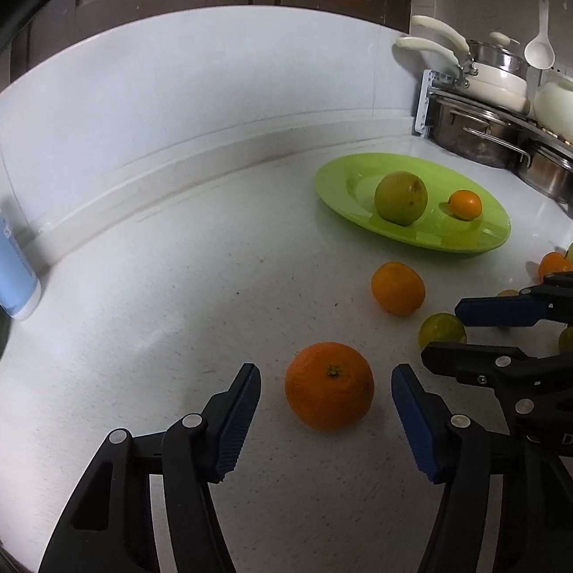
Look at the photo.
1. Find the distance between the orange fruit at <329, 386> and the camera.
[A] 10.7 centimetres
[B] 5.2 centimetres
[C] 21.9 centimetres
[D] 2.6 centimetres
[A] 10.7 centimetres
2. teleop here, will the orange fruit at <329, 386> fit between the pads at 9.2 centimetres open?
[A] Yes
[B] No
[A] Yes
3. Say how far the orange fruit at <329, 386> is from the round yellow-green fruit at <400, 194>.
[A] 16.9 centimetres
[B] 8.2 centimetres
[A] 16.9 centimetres
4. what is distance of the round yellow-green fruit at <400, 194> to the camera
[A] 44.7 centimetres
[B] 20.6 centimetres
[B] 20.6 centimetres
